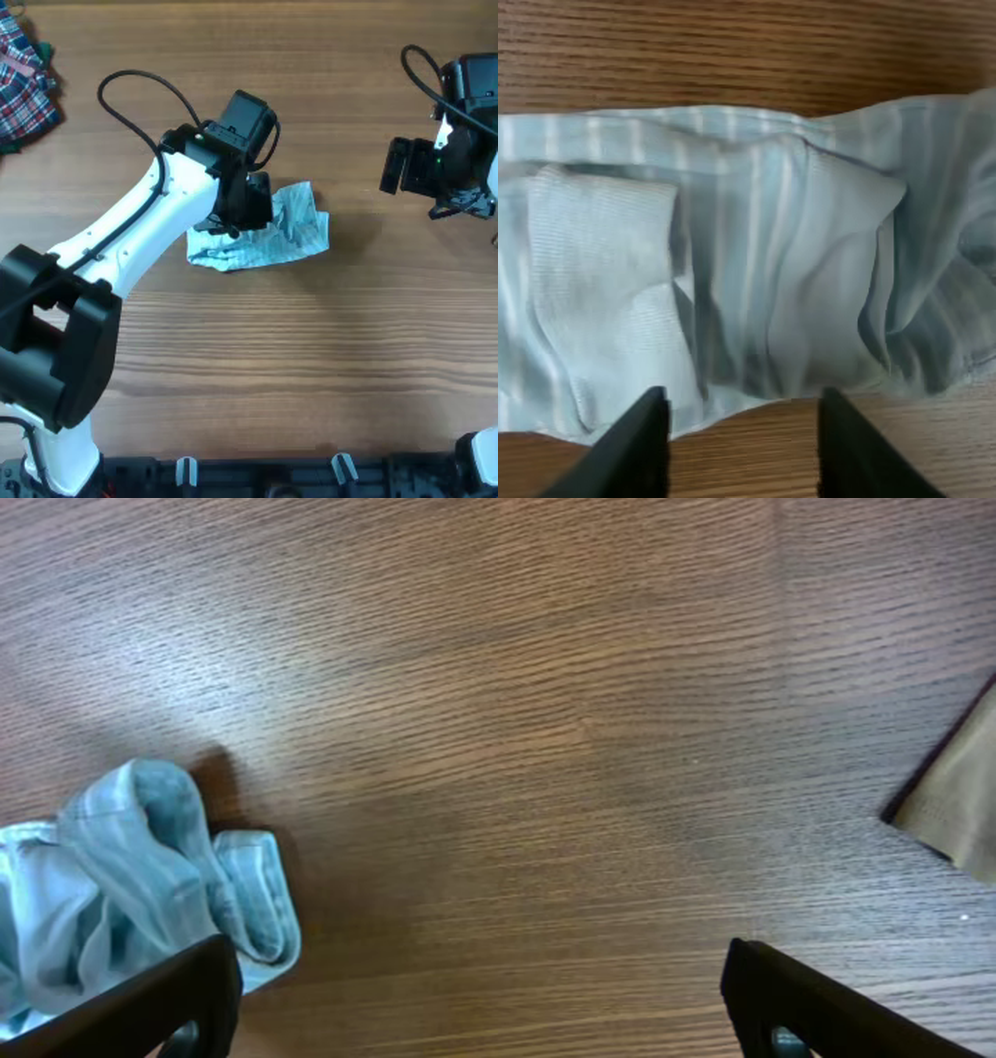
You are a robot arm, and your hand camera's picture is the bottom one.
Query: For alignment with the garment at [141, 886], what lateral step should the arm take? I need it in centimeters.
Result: 14.4 cm left.
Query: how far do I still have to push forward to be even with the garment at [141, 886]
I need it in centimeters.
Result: 9.3 cm.
